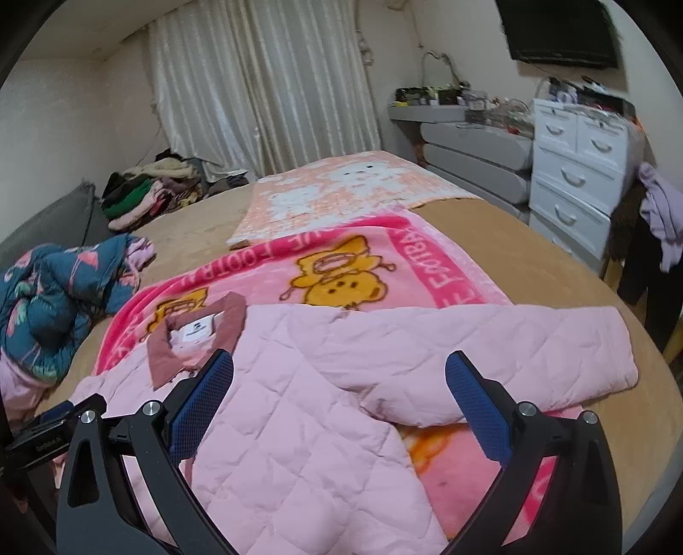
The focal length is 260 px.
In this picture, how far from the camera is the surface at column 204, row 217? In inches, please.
46.2 in
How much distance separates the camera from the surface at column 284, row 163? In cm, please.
241.6 cm
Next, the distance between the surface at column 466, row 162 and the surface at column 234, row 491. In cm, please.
189.7 cm
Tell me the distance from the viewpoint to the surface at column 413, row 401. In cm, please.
24.3 cm
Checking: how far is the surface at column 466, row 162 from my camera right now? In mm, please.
1475 mm
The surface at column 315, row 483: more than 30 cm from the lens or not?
no
